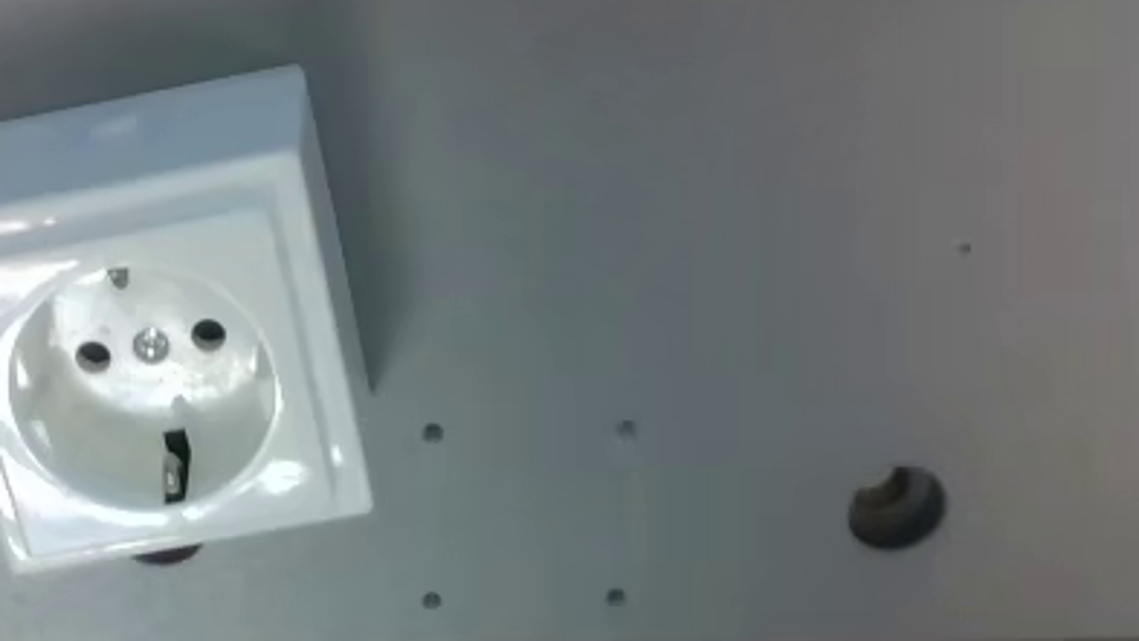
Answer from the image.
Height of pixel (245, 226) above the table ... 5 cm
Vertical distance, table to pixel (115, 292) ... 4 cm
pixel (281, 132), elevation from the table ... 4 cm
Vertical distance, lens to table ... 30 cm
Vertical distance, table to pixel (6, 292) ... 5 cm
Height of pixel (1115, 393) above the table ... 0 cm
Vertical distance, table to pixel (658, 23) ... 0 cm
